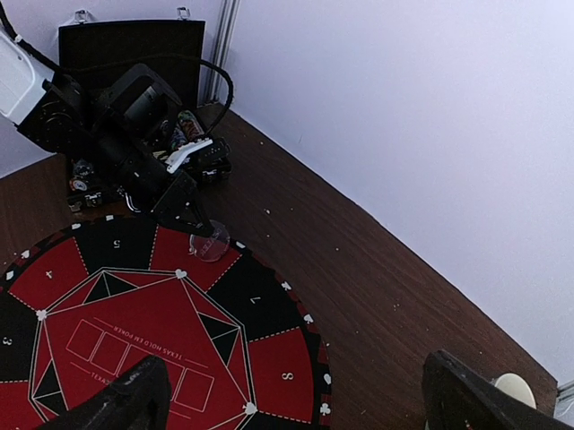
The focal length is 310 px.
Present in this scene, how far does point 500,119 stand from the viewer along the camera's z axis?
0.390 metres

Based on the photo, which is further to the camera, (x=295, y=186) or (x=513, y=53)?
(x=295, y=186)

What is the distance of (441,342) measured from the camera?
44.1 centimetres

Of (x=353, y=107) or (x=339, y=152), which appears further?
(x=339, y=152)

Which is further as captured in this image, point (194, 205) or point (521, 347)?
point (521, 347)

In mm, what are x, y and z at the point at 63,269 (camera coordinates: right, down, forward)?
(-318, 79, 340)

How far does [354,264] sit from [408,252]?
139mm

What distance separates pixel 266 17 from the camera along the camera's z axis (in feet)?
1.915

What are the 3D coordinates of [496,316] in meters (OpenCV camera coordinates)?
(0.422, 0.214, 0.504)

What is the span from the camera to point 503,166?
413mm

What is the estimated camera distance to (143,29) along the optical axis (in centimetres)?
46.4

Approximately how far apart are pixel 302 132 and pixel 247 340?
0.453 m

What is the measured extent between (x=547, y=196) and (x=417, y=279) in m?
0.282

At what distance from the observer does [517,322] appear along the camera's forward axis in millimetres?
473

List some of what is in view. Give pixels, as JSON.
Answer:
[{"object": "clear chip", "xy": [211, 245]}]

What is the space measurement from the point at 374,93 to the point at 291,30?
0.751ft

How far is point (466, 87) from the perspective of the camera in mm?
405

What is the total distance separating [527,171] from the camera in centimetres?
38.7
